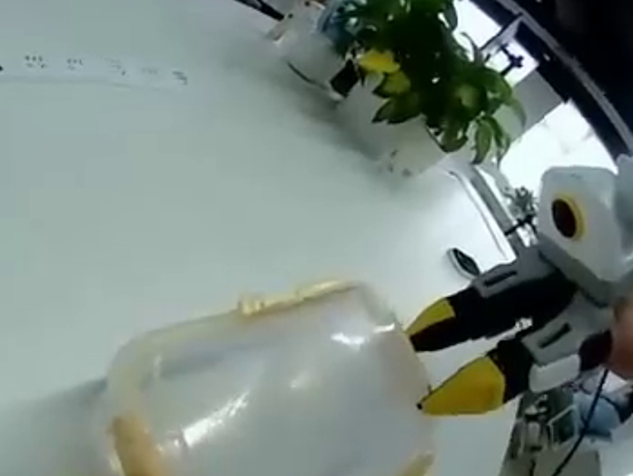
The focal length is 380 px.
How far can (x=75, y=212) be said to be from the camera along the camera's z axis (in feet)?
0.655

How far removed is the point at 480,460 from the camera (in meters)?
0.384

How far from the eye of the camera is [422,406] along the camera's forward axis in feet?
0.615

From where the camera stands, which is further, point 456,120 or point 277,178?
point 456,120

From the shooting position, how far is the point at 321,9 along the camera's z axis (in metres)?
0.711

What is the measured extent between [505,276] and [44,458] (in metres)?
0.288

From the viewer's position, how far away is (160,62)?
1.296 feet

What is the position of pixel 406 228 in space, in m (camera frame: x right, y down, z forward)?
(0.140, -0.017, 0.587)

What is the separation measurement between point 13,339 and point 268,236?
0.217 m

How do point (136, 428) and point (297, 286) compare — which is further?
point (297, 286)

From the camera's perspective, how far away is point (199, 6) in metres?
0.676

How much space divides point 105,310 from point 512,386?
220 millimetres

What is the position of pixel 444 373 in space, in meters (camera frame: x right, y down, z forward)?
(0.156, 0.148, 0.413)

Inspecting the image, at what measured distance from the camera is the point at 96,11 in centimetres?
39.3

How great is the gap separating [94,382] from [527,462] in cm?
390.2

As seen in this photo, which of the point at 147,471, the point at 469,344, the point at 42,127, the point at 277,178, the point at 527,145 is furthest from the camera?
the point at 527,145

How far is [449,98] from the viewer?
1.846 ft

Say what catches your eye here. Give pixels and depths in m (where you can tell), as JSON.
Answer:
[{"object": "potted plant", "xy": [434, 64], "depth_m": 0.549}, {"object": "white power strip", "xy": [62, 69], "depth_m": 0.273}, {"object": "clear plastic food container", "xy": [272, 406]}]
